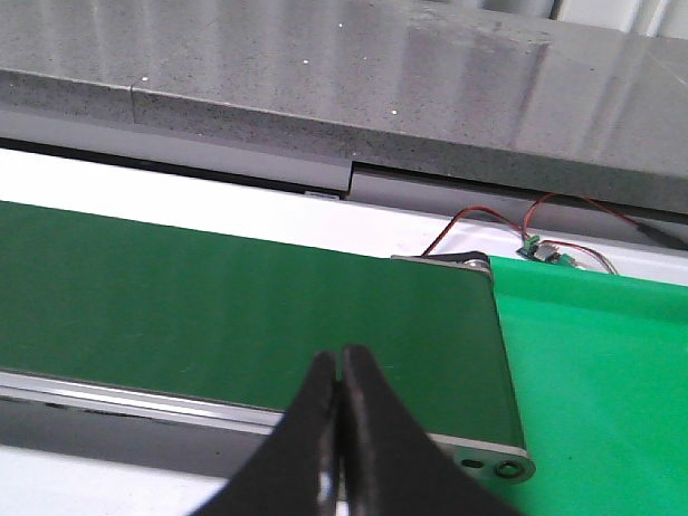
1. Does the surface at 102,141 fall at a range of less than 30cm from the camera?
No
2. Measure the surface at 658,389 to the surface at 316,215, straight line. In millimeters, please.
336mm
